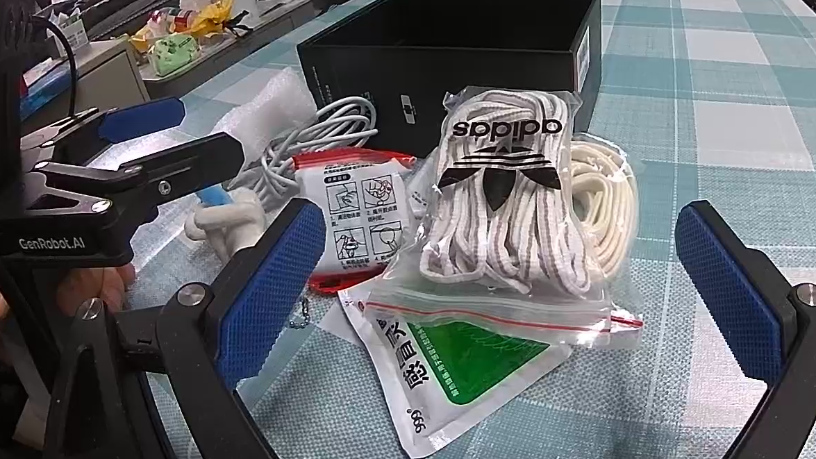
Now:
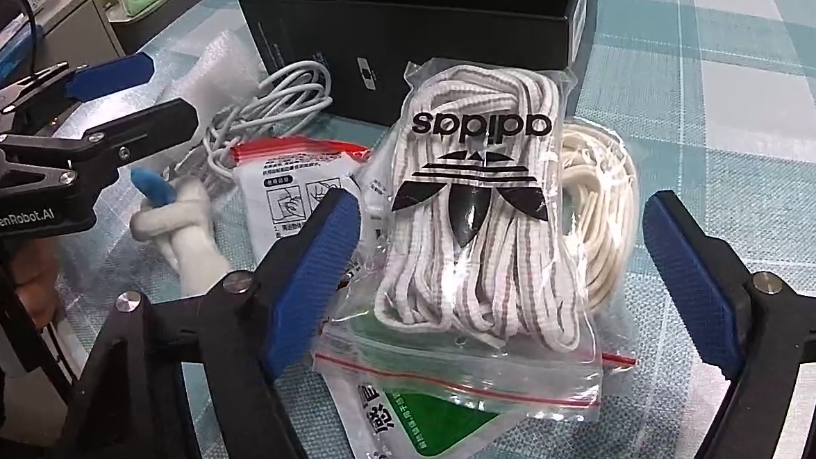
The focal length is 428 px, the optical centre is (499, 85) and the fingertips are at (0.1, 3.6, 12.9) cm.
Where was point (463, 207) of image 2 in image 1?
[494, 184]
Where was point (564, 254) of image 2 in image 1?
[574, 220]
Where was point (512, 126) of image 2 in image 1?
[531, 128]
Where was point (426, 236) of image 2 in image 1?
[464, 206]
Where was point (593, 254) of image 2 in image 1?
[601, 234]
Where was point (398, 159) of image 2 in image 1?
[441, 157]
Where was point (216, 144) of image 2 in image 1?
[273, 162]
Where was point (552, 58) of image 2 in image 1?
[561, 82]
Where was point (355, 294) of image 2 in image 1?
[403, 257]
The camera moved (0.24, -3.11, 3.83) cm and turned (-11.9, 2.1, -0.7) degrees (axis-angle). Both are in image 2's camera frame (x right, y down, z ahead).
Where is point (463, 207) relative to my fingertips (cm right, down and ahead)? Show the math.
Same point in image 1: (494, 184)
Lens distortion: small
Corrected for the turn = (494, 184) rotated by (11.9, -2.1, 0.7) degrees = (478, 93)
Disparity in y = 93 - 207 = -114 px
Pixels from centre = 93 - 85 = 8 px
Depth = (focal length * move down - pixels from centre * move ahead) / disparity = (428 * (-3.11) - 8 * 3.83) / (-114) = (-1331.08 - 30.64) / (-114) = -1361.72 / (-114) = 11.9 cm
Right of the camera = (x - centre x) * depth / focal length = (463 - 499) * 11.9 / 428 = -1.0 cm
Down from the camera = (y - centre y) * depth / focal length = (207 - 85) * 11.9 / 428 = 3.4 cm
From the fingertips = (right, down, depth) - fingertips = (-1.0, 3.4, 11.9) - (0.1, 3.6, 12.9) = (-1.1, -0.2, -1.0) cm
Between the fingers? yes
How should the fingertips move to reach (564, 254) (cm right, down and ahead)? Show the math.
Same point in image 1: (574, 220)
Lens distortion: small
Corrected for the turn = (574, 220) rotated by (11.9, -2.1, 0.7) degrees = (554, 127)
Disparity in y = 127 - 254 = -127 px
Pixels from centre = 127 - 85 = 42 px
Depth = (focal length * move down - pixels from centre * move ahead) / disparity = (428 * (-3.11) - 42 * 3.83) / (-127) = (-1331.08 - 160.86) / (-127) = -1491.94 / (-127) = 11.7 cm
Right of the camera: about 1.9 cm
Down from the camera: about 4.9 cm
From the fingertips = (right, down, depth) - fingertips = (1.9, 4.9, 11.7) - (0.1, 3.6, 12.9) = (1.8, 1.3, -1.2) cm
Between the fingers? yes
